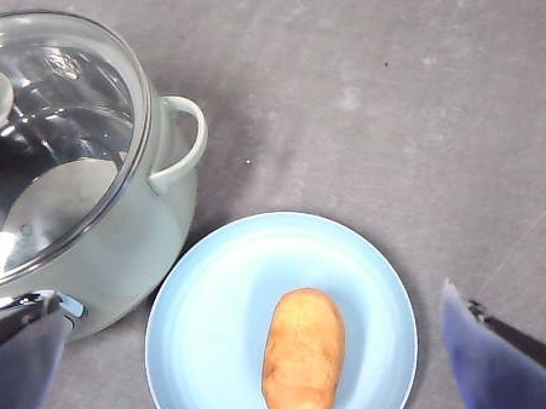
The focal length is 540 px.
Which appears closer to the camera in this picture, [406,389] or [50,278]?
[50,278]

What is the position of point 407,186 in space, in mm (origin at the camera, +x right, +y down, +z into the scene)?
(115, -15, 473)

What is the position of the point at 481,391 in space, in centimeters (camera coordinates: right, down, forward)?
(3.7, 3.3, 9.9)

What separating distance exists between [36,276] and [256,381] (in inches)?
6.95

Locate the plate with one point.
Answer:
(211, 326)

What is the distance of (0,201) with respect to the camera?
493mm

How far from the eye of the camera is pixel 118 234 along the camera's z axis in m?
0.364

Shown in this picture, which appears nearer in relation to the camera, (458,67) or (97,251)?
(97,251)

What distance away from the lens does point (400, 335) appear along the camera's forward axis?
40.3 cm

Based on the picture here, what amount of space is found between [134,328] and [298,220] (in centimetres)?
16.1

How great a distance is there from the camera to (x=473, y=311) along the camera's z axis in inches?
4.08

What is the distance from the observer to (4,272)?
12.93 inches

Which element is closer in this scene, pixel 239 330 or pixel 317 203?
pixel 239 330

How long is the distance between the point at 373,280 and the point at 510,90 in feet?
0.741

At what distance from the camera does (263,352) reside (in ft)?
1.371

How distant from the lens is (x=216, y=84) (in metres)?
0.560

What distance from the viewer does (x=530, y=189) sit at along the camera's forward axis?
1.493ft

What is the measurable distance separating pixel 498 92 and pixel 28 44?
0.410m
